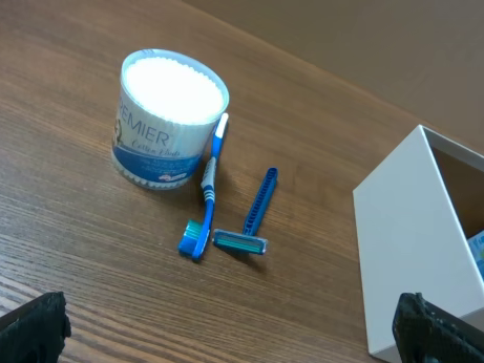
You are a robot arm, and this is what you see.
Query: Would the round white-lidded jar at (174,95) make it through a 0.2 m-wide passage?
Result: Yes
Query: Measure the round white-lidded jar at (174,95) for me, longest side.
Result: 0.109 m
Query: distance from camera to the round white-lidded jar at (174,95)?
Result: 0.247 m
Query: distance camera the blue razor at (243,242)
Result: 0.268 m
